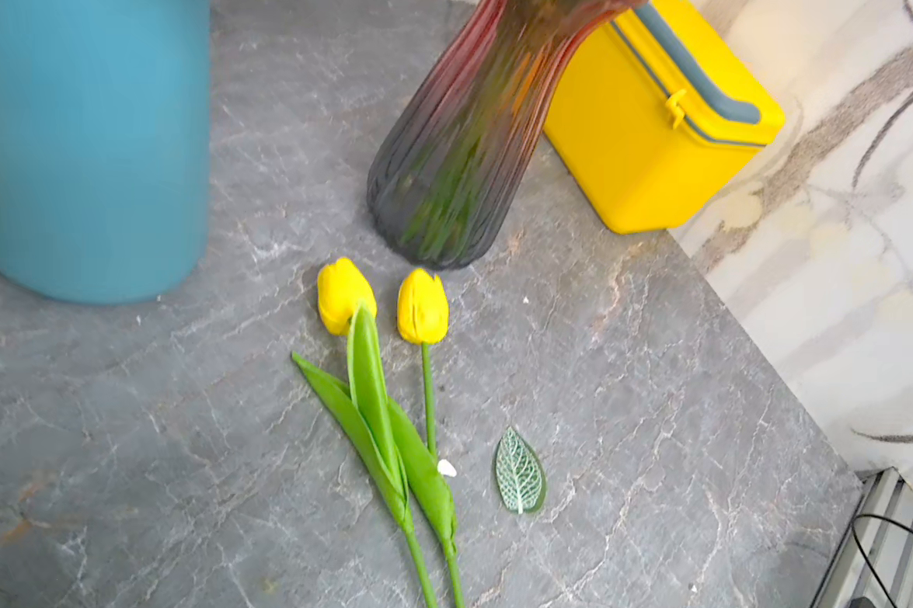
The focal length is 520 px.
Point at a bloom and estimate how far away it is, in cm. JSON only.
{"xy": [419, 300], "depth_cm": 32.5}
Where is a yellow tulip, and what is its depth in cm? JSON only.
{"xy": [347, 294], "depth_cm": 30.4}
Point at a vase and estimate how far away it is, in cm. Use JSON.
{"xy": [461, 142], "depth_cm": 31.7}
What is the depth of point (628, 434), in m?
0.405
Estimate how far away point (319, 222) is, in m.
0.360
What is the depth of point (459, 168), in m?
0.326
